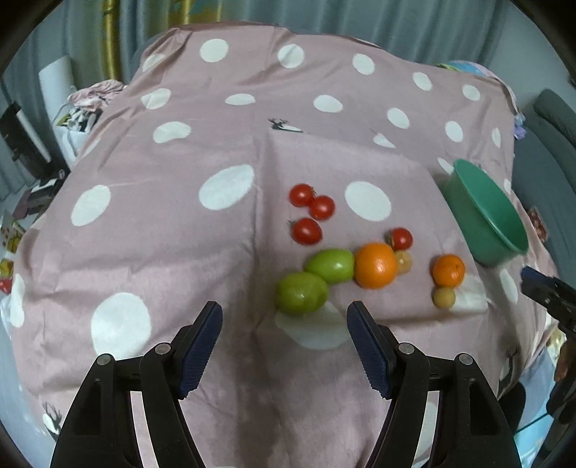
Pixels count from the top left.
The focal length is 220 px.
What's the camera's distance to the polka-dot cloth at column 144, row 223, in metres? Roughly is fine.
It's roughly 0.21 metres from the lens.
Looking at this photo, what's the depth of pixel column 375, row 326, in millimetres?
Somewhere near 84 millimetres.
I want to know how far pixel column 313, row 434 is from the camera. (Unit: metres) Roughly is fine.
Depth: 0.12 metres.
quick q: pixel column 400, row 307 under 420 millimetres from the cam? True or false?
True.
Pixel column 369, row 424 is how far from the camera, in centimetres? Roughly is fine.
Its depth is about 12 centimetres.
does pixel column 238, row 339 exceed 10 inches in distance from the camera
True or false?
False.
